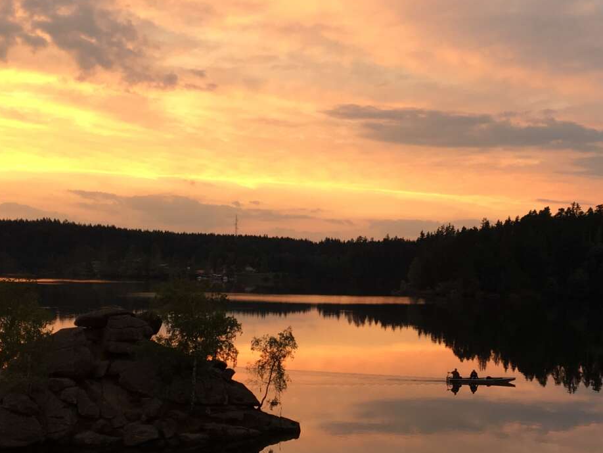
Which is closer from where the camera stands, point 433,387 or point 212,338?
point 212,338

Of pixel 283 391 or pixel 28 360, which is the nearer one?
pixel 28 360

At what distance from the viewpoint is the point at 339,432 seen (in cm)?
5473

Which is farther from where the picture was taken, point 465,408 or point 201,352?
point 465,408

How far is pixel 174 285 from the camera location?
189 ft

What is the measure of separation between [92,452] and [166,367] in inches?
290

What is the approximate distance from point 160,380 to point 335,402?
17084mm

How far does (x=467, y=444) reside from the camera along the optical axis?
52211 mm

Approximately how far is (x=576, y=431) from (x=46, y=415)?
3595 cm

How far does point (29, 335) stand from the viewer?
53.9 meters

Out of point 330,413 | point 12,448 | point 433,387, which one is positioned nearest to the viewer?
point 12,448

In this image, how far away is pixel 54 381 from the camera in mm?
52677

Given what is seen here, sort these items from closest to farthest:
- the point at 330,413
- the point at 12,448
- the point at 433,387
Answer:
1. the point at 12,448
2. the point at 330,413
3. the point at 433,387

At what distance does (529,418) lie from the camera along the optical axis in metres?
61.0

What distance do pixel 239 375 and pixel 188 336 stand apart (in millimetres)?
22104

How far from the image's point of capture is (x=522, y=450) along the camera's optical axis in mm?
50737

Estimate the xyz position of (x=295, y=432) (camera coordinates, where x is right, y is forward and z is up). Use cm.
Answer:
(-40, 5456, -1388)

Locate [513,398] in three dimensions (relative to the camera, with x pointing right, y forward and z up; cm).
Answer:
(1856, 6947, -1502)

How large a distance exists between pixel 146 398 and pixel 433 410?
2302cm

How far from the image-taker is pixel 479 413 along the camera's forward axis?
62.8 meters

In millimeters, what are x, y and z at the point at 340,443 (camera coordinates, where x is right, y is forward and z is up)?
(2515, 51760, -13940)

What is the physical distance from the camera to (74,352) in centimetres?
5396

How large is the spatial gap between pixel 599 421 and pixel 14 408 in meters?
41.5
